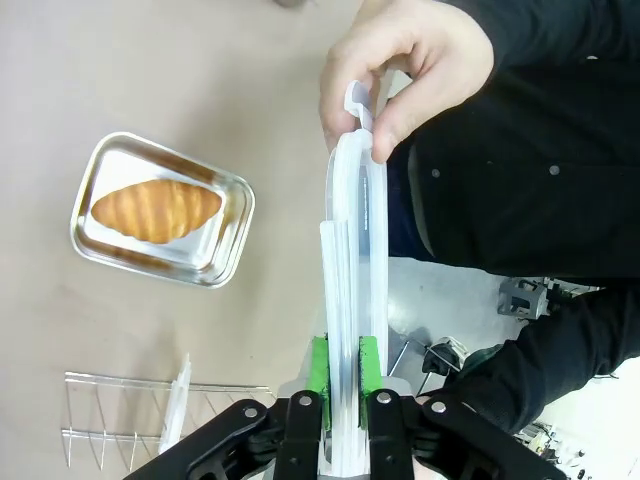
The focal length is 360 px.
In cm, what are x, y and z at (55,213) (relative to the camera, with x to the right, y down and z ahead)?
(-27.6, -4.1, 32.0)

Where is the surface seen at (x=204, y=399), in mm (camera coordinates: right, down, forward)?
(-145, 195, 442)

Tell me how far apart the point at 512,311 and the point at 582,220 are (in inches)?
100.42

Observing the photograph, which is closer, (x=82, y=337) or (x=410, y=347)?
(x=82, y=337)

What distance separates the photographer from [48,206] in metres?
0.314

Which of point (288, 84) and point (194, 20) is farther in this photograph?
point (288, 84)

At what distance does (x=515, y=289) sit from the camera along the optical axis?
248.4 centimetres

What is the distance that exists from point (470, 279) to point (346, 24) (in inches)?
83.39

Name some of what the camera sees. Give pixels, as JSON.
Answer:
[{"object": "lid", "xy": [350, 290]}]

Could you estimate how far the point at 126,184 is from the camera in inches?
13.82

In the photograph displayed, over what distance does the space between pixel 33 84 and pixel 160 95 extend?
0.506ft

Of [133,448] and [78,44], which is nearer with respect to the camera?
[78,44]

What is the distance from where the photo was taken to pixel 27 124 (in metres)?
0.285

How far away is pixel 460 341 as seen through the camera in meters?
2.322

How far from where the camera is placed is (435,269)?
2050 mm

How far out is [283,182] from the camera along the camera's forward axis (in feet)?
1.502

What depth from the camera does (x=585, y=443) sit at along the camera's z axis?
3171 millimetres

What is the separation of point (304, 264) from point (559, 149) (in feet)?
1.192
